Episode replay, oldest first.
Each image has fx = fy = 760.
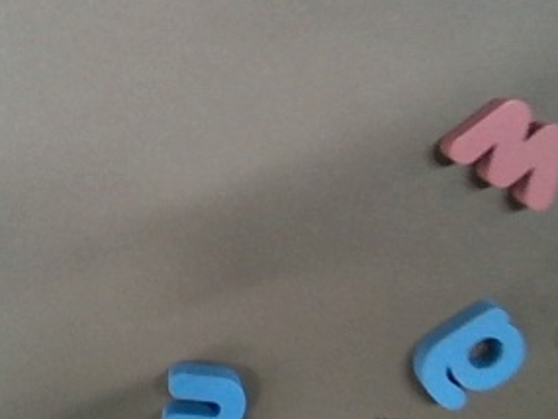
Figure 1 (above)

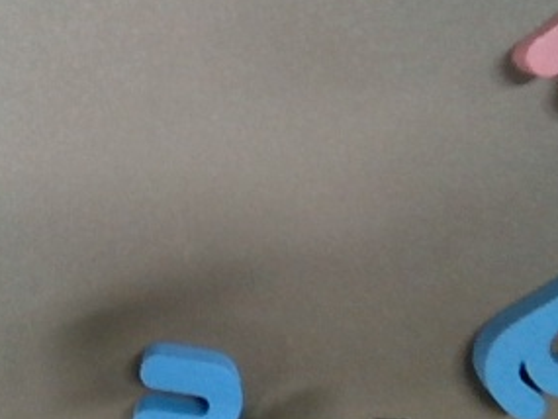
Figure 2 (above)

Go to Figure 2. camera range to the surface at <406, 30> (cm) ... 17
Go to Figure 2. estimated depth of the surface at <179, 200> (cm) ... 17
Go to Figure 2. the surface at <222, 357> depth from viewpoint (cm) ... 18
